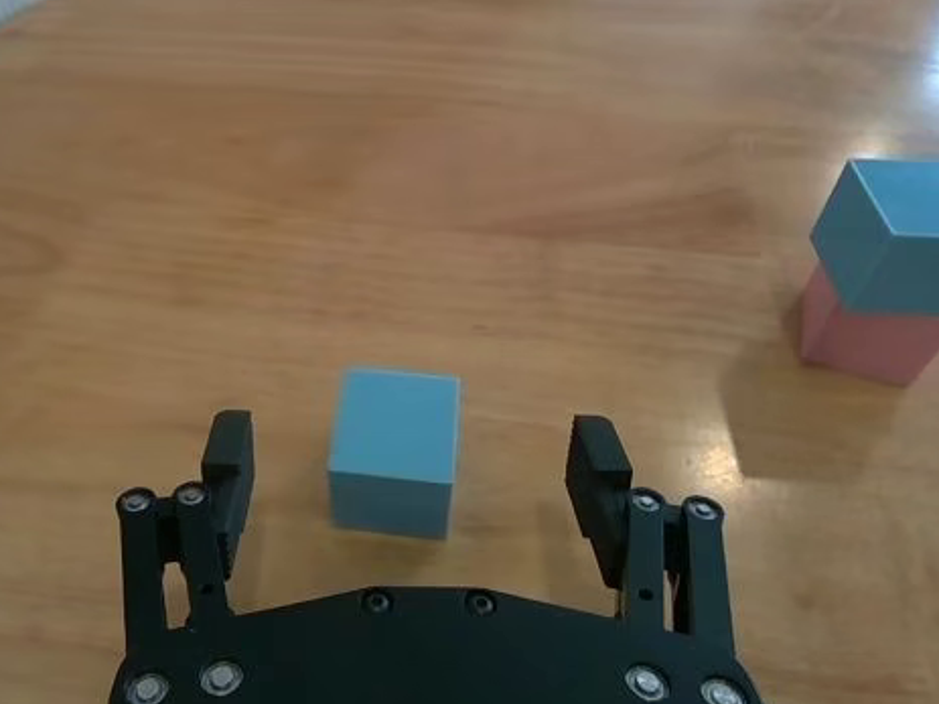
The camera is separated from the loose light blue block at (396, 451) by 189 millimeters.
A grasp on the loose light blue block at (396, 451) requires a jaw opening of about 30 millimeters.
